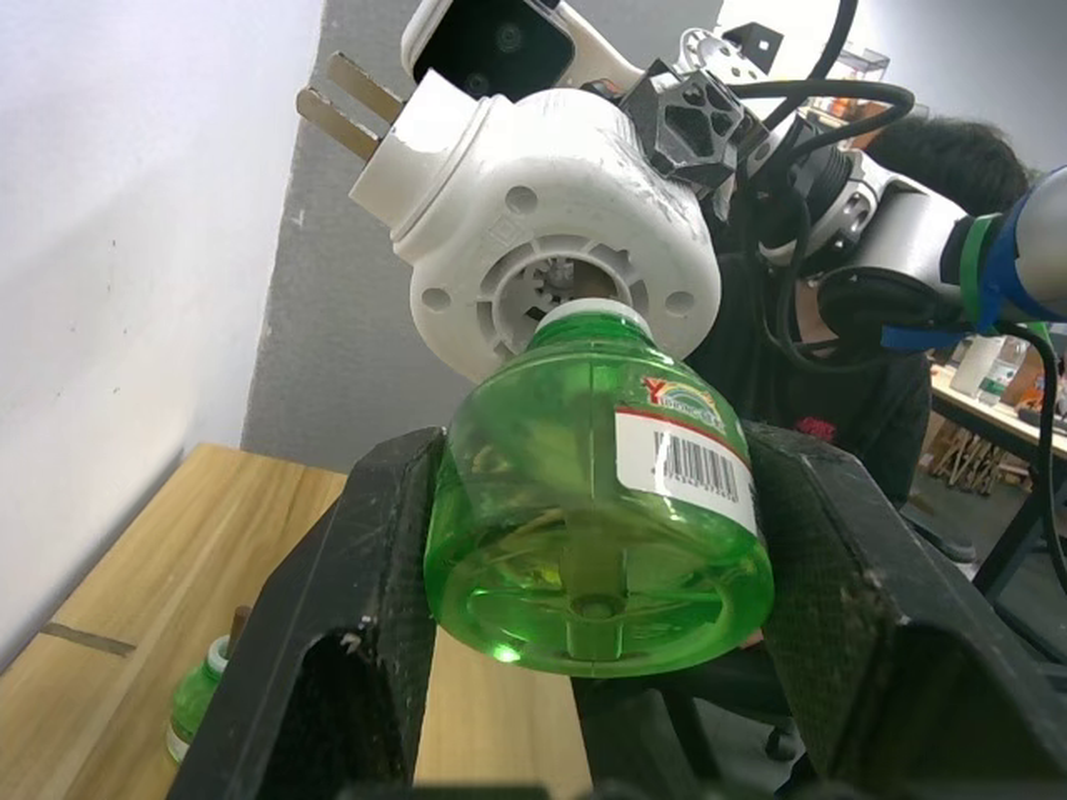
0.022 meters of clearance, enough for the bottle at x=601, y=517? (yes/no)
No
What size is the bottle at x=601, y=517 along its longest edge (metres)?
0.05 meters
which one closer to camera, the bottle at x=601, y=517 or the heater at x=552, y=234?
The bottle
